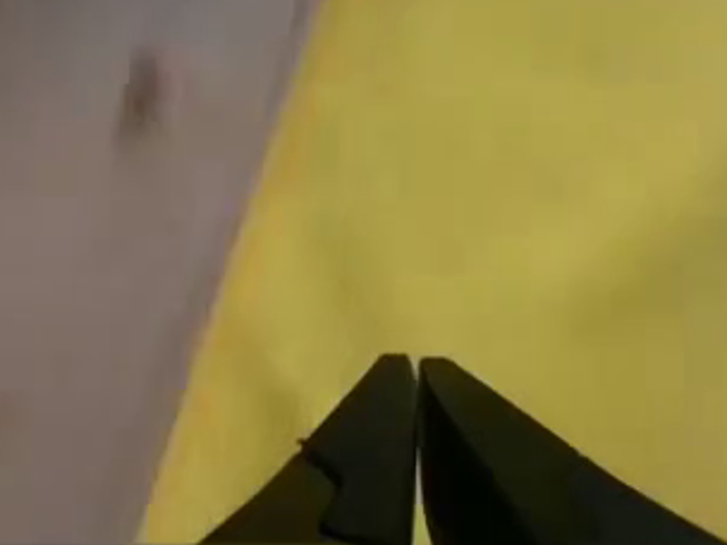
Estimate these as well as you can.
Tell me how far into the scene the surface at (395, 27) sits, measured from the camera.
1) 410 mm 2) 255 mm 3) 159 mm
3)
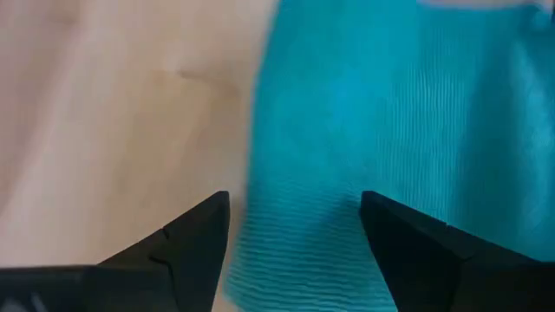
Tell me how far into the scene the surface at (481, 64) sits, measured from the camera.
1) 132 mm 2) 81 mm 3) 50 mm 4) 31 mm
1)
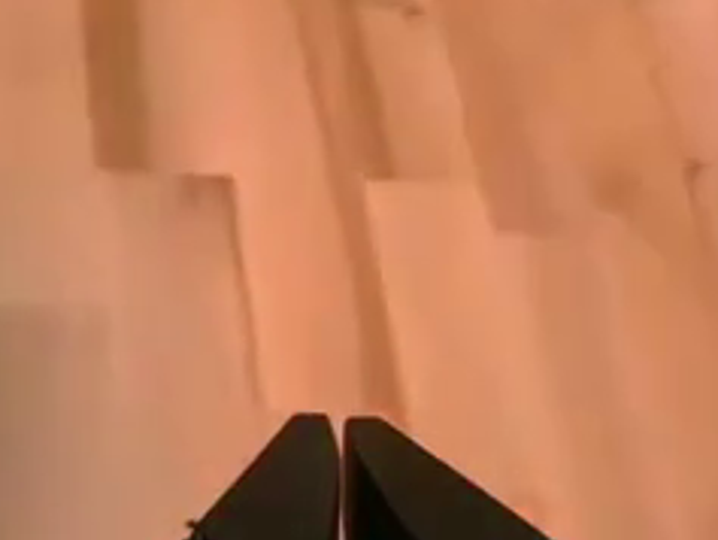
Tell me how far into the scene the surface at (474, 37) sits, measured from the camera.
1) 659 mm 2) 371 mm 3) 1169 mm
2)
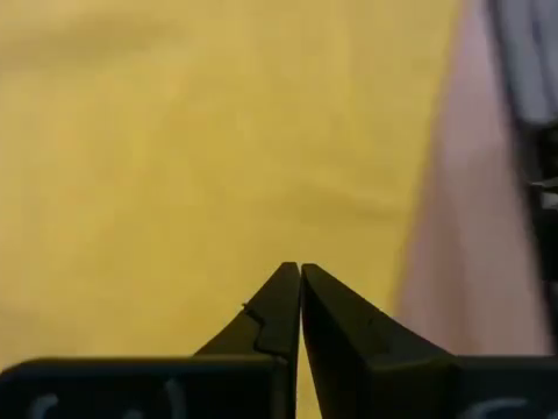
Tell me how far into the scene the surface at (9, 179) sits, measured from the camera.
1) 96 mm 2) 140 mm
2)
